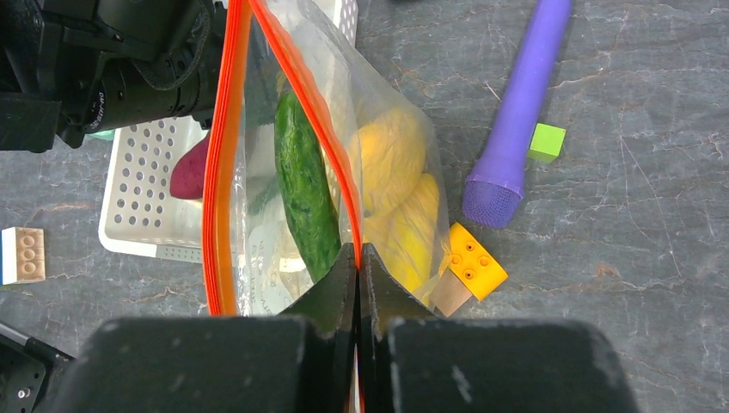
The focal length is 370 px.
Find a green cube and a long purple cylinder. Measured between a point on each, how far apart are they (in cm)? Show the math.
Green cube: at (548, 138), depth ≈ 31.6 cm
Long purple cylinder: at (499, 165), depth ≈ 30.6 cm
Offset in the image plane ≈ 5.1 cm
Depth offset = 31.6 - 30.6 = 1.0 cm
Total distance = √(offset in the image plane² + depth offset²) = √(5.1² + 1.0²) = 5.2 cm
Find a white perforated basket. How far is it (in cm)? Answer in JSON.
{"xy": [150, 221], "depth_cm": 38.3}
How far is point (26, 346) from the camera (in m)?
0.434
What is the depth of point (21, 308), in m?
0.444
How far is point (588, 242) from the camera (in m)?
0.321
